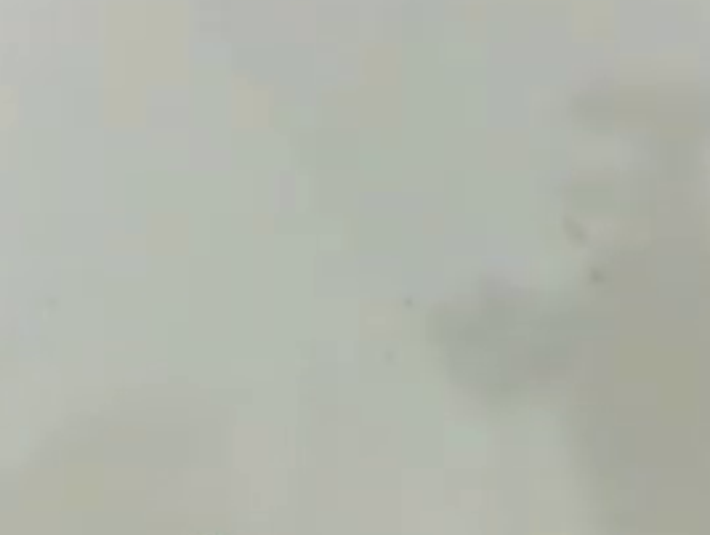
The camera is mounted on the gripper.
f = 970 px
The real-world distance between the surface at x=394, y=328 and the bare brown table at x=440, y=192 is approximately 0.066 meters.
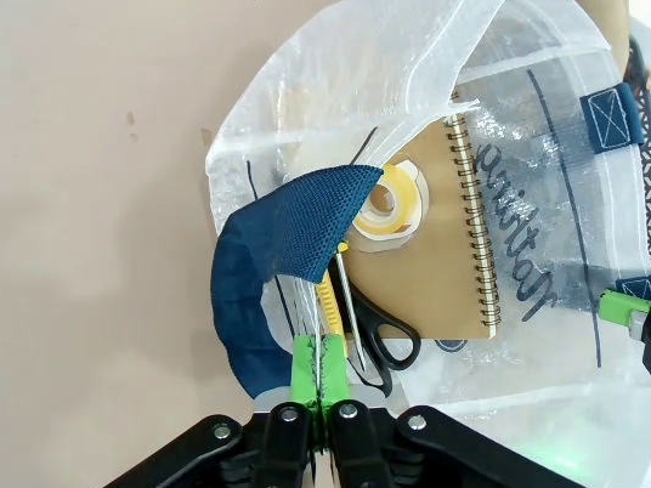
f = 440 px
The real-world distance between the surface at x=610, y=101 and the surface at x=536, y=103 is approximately 0.039 meters.
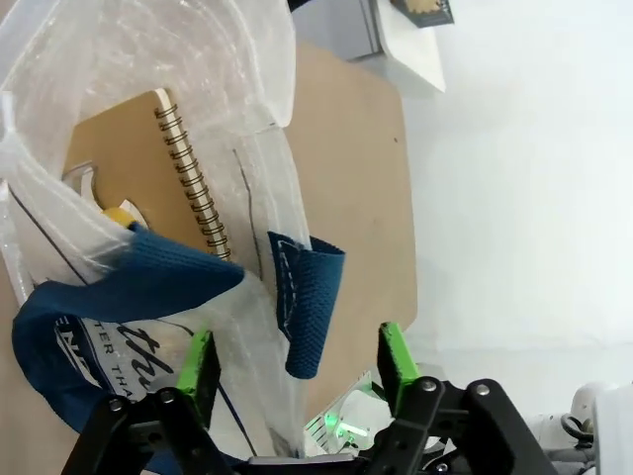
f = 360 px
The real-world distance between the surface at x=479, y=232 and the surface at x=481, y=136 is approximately 0.355 meters.
